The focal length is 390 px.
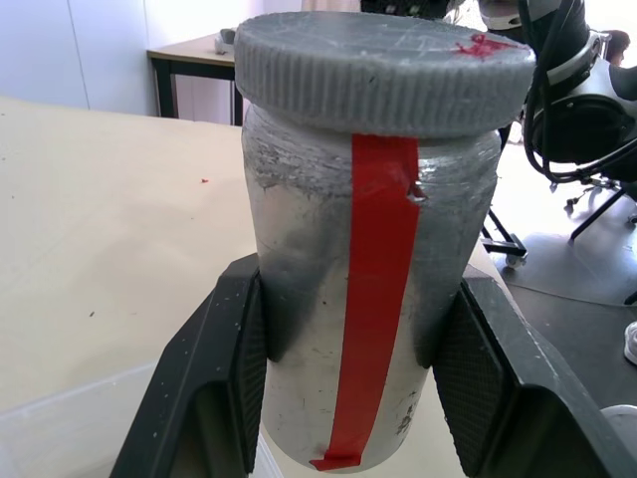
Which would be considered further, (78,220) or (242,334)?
(78,220)

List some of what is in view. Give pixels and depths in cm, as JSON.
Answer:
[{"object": "red tape strip", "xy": [370, 299], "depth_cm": 6.5}]

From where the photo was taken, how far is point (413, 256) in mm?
62

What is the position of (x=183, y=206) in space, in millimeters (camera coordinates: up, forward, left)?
(37, 425, 144)

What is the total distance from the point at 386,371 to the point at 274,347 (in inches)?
0.94

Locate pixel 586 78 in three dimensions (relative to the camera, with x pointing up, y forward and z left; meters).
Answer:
(0.125, 0.298, -0.207)

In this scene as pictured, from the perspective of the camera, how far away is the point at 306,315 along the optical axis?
7.1cm

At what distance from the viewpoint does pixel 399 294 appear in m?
0.07

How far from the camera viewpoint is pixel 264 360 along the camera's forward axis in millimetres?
83

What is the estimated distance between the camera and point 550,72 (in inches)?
11.41

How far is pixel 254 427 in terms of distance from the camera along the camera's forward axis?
0.07 metres

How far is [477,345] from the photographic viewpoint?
66 mm

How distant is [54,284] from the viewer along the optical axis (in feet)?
0.98

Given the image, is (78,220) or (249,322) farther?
(78,220)

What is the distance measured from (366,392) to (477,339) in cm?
2.6

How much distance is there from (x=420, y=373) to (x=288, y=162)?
0.178 feet

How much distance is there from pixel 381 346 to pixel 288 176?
0.115ft
